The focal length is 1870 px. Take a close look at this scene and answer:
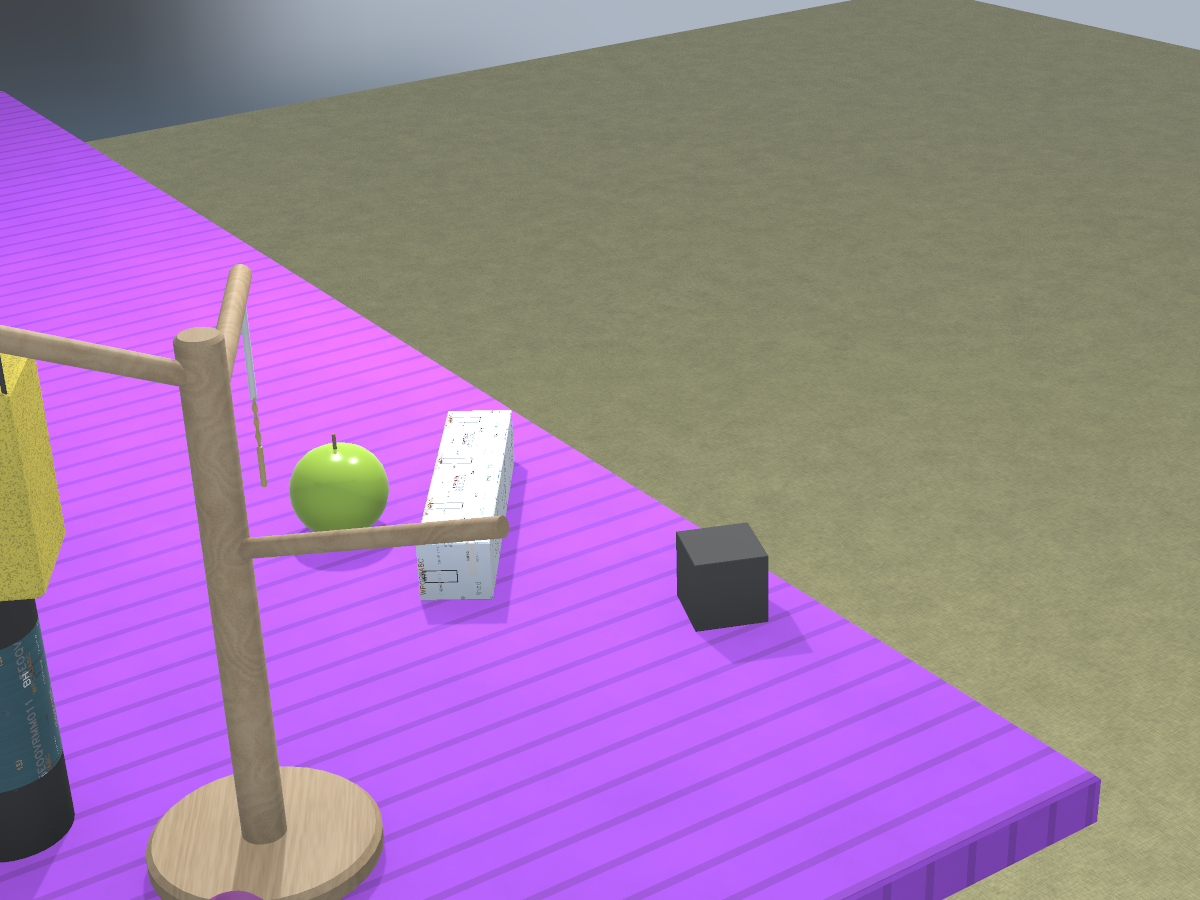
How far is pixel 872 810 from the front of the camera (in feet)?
3.027

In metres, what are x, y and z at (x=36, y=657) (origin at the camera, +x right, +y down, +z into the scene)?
(-0.267, 0.098, 0.887)

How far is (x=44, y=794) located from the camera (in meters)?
0.907

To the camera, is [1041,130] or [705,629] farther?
[1041,130]

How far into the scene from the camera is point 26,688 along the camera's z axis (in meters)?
0.883

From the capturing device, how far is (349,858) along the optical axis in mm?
879

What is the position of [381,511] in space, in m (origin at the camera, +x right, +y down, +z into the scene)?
(-0.139, 0.039, 1.195)

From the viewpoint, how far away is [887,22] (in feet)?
21.568

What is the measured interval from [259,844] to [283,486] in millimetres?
421

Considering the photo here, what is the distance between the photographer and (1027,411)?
3550 millimetres

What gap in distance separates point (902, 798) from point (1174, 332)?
3159mm

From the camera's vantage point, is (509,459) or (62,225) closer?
(509,459)

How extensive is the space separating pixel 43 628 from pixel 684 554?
38.3 cm

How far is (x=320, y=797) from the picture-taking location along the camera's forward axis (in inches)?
36.39

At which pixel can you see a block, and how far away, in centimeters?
(722,576), 107.1 centimeters

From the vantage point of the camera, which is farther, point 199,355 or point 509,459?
point 509,459

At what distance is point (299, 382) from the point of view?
1440 millimetres

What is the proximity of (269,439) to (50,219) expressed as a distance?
0.614m
